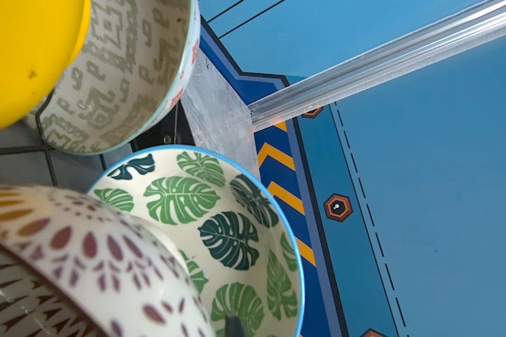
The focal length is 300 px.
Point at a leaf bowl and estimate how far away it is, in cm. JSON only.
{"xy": [211, 218], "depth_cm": 18.3}
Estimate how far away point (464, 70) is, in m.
0.48
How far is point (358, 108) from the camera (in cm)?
55.0
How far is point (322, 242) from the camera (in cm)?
50.7
